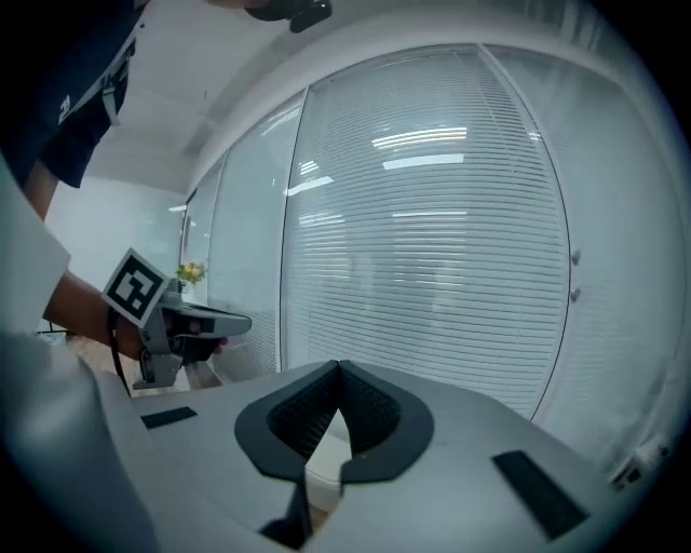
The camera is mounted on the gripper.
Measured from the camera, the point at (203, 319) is 17 cm away.
